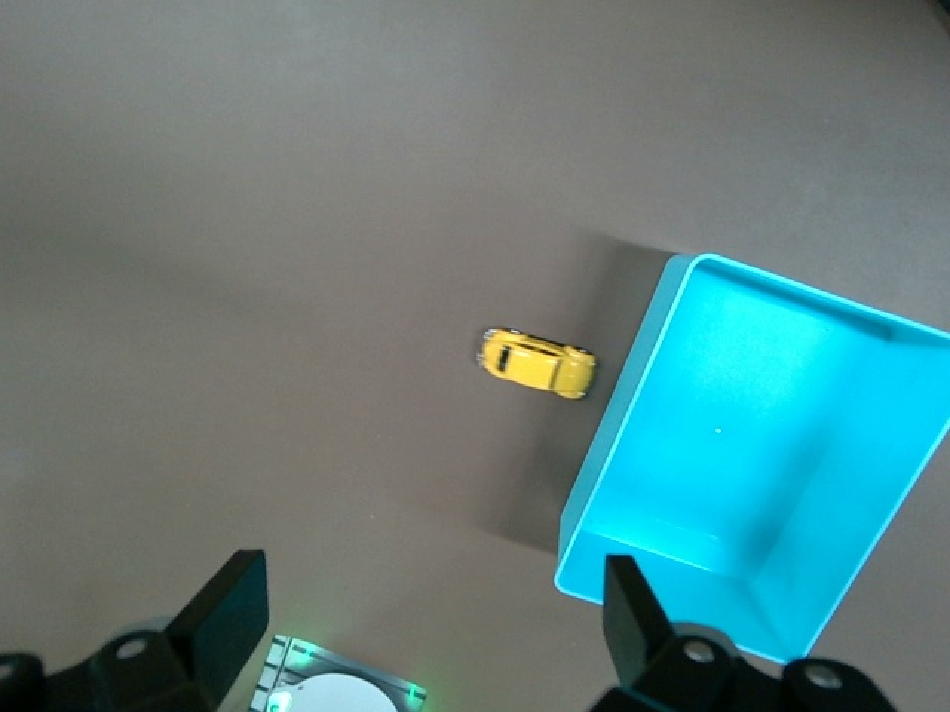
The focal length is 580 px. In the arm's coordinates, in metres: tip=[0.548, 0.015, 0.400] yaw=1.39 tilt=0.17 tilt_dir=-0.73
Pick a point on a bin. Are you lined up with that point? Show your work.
Bin: at (618, 430)
Spot straight below the gripper: (499, 313)
Gap right in the image ≈ 0.098 m
Gap up in the image ≈ -0.071 m
Image right, in the arm's axes = (cos(yaw), sin(yaw)) = (cos(1.39), sin(1.39)) = (0.180, 0.984)
Image up, in the arm's axes = (-sin(yaw), cos(yaw)) = (-0.984, 0.180)
Move = gap right · image right + gap up · image up = 0.098 · (0.180, 0.984) + (-0.071) · (-0.984, 0.180) = (0.088, 0.084) m
New position = tip + move = (0.548, 0.015) + (0.088, 0.084) = (0.636, 0.099) m
Length of the move = √(0.088² + 0.084²) = 0.122 m
Lined up (within 0.02 m)? 0.122 ≥ 0.02, so no
